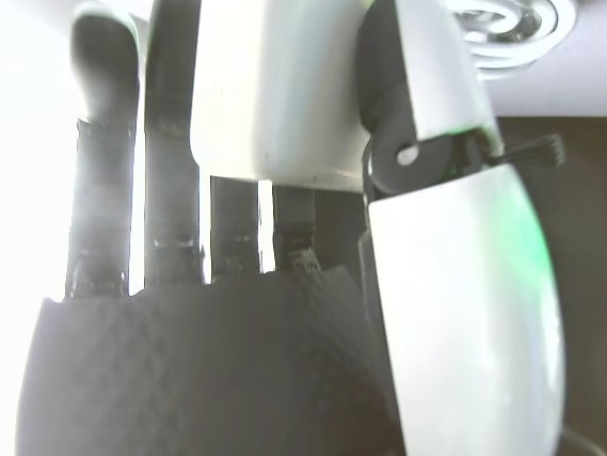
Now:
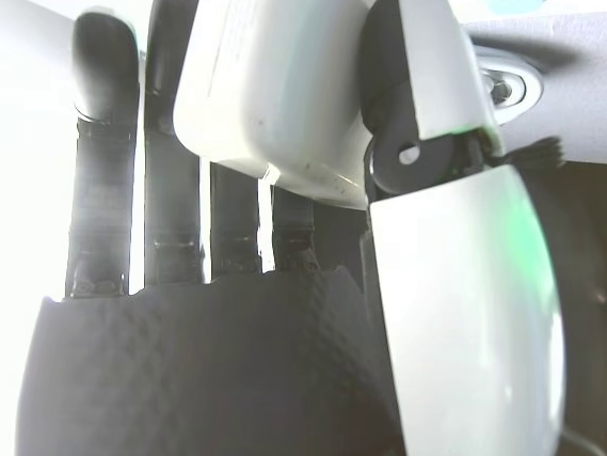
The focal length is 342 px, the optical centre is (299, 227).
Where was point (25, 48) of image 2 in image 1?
[32, 19]
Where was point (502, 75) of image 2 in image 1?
[531, 1]
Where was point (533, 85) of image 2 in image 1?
[567, 11]
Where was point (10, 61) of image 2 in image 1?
[18, 33]
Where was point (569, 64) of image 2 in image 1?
out of view
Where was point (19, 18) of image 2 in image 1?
out of view
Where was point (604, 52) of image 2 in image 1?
out of view
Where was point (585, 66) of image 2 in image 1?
out of view
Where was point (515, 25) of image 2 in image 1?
out of view
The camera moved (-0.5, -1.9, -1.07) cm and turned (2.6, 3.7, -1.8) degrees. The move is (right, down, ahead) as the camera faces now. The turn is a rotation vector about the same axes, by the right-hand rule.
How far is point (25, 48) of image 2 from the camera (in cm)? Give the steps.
In image 1: (32, 19)
Lens distortion: too large to triangulate
Depth ≈ 28.3 cm
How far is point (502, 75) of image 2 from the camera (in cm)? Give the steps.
In image 1: (531, 1)
Lens distortion: too large to triangulate
Depth ≈ 19.9 cm
